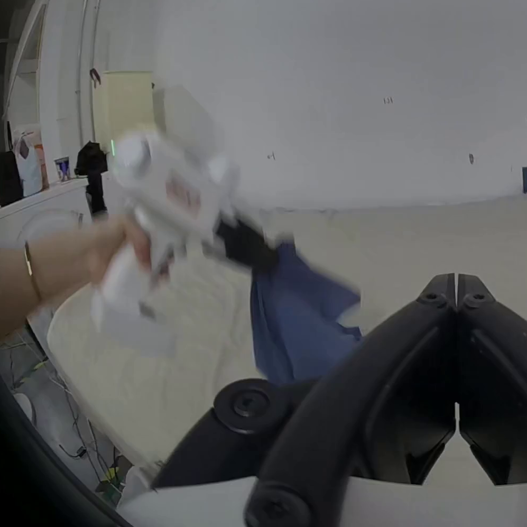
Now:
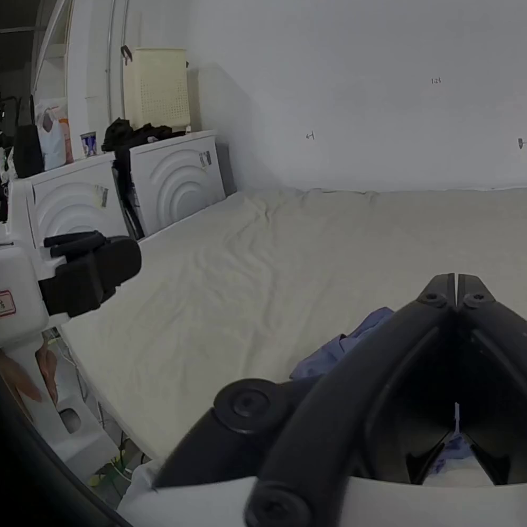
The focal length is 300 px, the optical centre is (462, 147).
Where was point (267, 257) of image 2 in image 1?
[233, 277]
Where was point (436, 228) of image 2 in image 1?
[388, 245]
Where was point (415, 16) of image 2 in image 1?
[367, 38]
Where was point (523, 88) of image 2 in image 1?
[472, 105]
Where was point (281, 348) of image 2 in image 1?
[246, 360]
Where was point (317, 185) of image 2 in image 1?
[279, 204]
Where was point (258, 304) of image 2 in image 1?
[225, 321]
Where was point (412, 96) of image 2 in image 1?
[365, 117]
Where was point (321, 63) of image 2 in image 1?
[279, 85]
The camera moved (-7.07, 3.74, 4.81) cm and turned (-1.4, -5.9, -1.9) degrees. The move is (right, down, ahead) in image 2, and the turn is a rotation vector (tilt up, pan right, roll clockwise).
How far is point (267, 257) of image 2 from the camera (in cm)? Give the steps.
Same point in image 1: (233, 277)
Lens distortion: too large to triangulate
Depth ≈ 66.3 cm
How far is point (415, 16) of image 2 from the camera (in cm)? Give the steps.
Same point in image 1: (367, 38)
Lens distortion: too large to triangulate
Depth ≈ 119.3 cm
